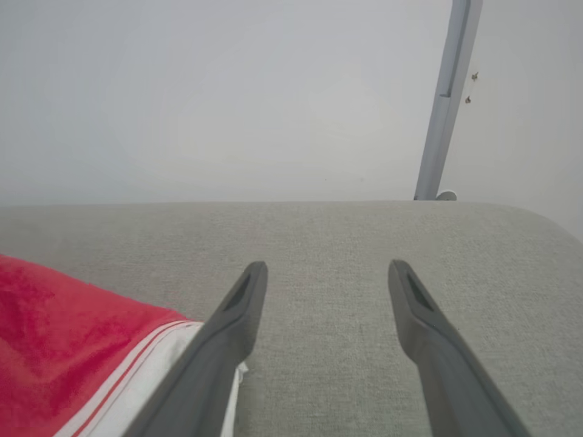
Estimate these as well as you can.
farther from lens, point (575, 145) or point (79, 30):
point (575, 145)
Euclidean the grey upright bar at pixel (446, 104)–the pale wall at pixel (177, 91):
45 centimeters
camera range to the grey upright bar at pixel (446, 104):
51 centimeters
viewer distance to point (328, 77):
46 centimeters
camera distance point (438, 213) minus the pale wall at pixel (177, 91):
-12 centimeters
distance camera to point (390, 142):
51 centimeters
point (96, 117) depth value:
50 centimeters
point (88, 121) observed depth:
50 centimeters
